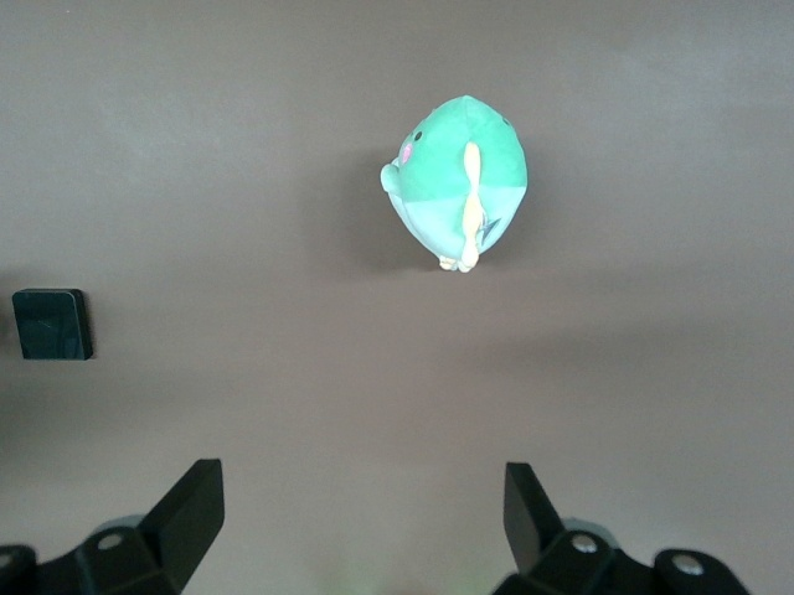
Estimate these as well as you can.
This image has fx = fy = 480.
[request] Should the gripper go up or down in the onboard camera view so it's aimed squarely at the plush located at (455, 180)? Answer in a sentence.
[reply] Head up to aim at the plush located at (455, 180).
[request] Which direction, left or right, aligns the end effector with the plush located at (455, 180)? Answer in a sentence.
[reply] Pretty sure it's right.
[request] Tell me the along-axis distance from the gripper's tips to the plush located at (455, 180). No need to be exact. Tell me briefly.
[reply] 21 centimeters more.
